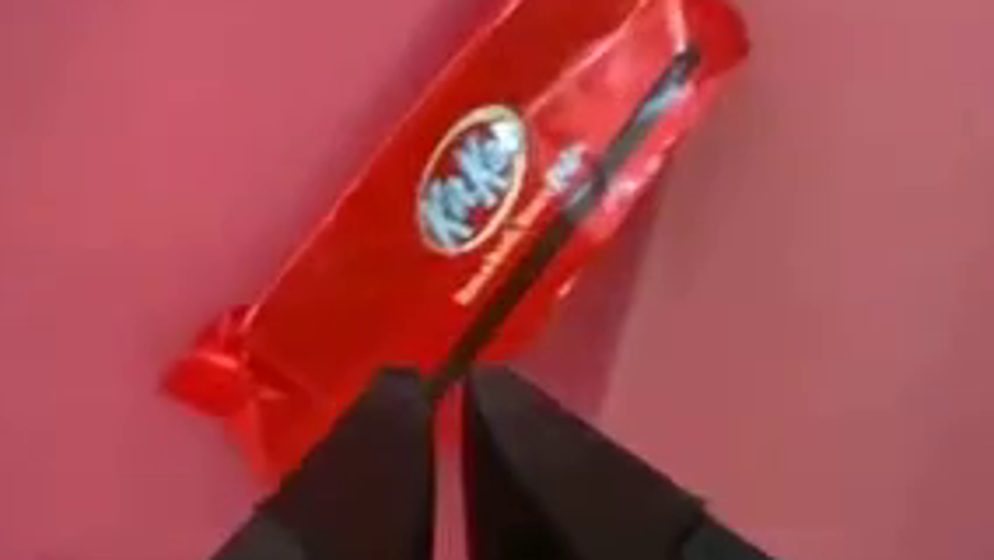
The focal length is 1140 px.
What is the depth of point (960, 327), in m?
0.183
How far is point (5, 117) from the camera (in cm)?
14.2
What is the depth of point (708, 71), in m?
0.149
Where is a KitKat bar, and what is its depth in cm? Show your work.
Position in the image: (463, 190)
Opposite edges: (380, 148), (566, 290)
Size in pixels = sqrt((566 - 380)^2 + (290 - 148)^2) = 234 px
Physical size ≈ 3.1 cm
Depth = focal length * physical size / size in pixels = 1140 * 3.1 / 234 = 15.1 cm
